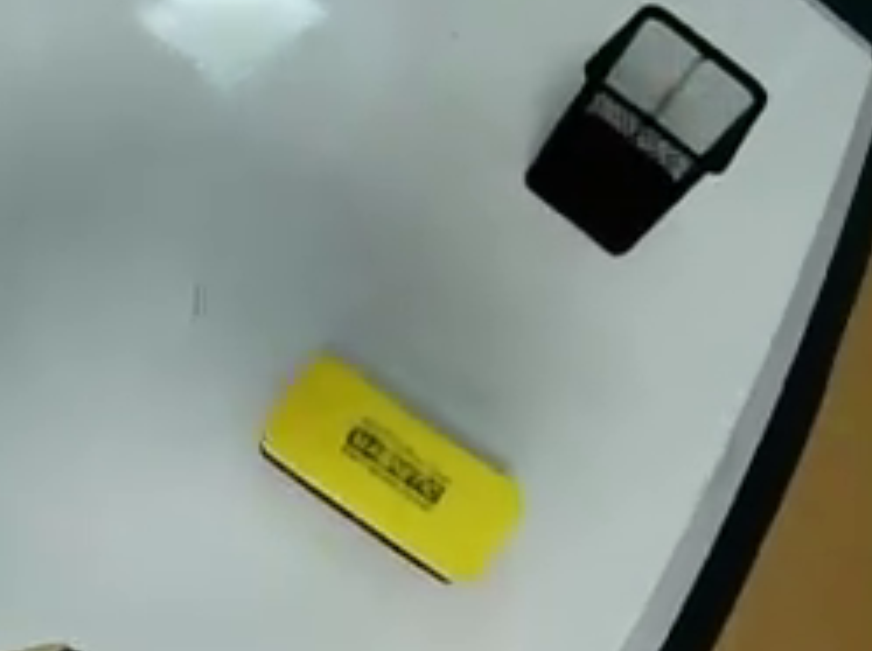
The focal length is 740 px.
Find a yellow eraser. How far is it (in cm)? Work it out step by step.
Position in the image: (386, 467)
Edges: (286, 398), (503, 546)
Apparent span = √((503 − 286)² + (546 − 398)²) = 263 px
Actual span ≈ 10.9 cm
Depth = focal length × actual span ÷ apparent span = 740 × 10.9 ÷ 263 = 30.7 cm
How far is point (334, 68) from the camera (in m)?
0.390
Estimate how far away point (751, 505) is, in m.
0.379
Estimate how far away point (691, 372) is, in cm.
39.0
